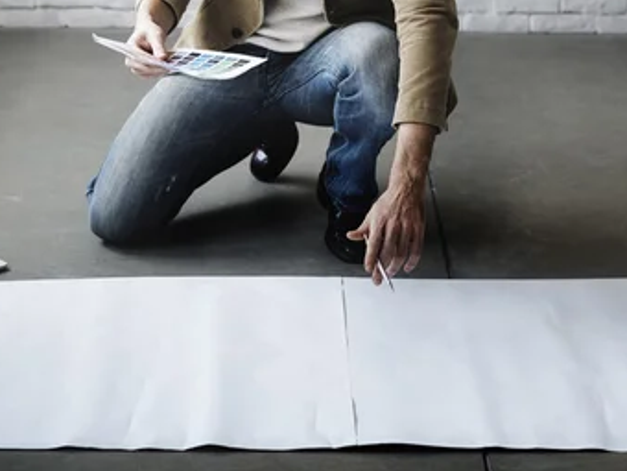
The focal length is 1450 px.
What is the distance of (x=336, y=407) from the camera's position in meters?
1.99

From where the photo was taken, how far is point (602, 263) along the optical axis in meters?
2.49

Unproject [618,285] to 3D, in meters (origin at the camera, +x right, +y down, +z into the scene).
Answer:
(0.50, 0.08, 2.37)

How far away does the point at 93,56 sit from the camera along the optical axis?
11.6 ft

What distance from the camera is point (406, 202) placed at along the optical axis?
6.64 ft

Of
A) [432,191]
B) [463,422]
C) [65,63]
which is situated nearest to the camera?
[463,422]

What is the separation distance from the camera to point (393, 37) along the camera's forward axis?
2.43 meters

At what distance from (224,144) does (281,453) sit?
77 centimetres

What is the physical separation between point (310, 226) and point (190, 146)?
0.27m

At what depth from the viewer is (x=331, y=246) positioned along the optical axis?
98.0 inches

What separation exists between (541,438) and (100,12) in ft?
7.14

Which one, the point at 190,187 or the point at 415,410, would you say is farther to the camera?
the point at 190,187

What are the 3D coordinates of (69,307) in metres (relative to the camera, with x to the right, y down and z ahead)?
(-0.38, 0.11, 2.26)

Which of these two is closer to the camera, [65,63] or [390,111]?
[390,111]

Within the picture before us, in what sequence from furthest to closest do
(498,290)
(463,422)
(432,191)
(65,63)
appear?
(65,63)
(432,191)
(498,290)
(463,422)

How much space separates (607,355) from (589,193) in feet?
2.33

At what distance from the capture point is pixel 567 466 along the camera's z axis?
6.18 ft

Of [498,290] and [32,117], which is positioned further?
[32,117]

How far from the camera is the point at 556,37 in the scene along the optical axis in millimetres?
3744

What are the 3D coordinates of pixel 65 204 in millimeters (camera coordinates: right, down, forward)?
(-462, -58, 2703)

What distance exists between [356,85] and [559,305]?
1.60 feet

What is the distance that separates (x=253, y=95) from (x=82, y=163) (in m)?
0.57

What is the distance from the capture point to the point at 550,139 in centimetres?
306
